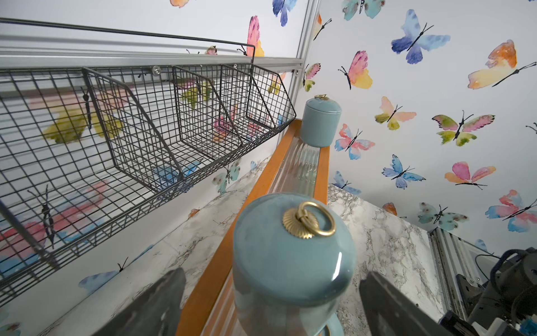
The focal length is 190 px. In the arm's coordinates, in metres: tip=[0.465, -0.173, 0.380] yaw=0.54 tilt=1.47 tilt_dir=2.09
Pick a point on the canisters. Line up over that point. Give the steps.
Canisters: pixel (293, 262)
Spot straight below the gripper: (270, 281)
Offset right in the picture ≈ 0.011 m
Offset up in the picture ≈ 0.007 m
Picture right, in the arm's axes = (cos(yaw), sin(yaw)) = (cos(0.54), sin(0.54)) = (0.858, 0.514)
Picture up, in the arm's axes = (-sin(yaw), cos(yaw)) = (-0.514, 0.858)
Move = offset right × picture right + offset up × picture up = 0.011 × (0.858, 0.514) + 0.007 × (-0.514, 0.858) = (0.006, 0.012) m
Target = tip + move = (0.465, -0.173) + (0.006, 0.012) = (0.471, -0.161) m
Length of the move = √(0.006² + 0.012²) = 0.013 m
Lined up before the move (within 0.02 m)? 0.013 < 0.02, so yes
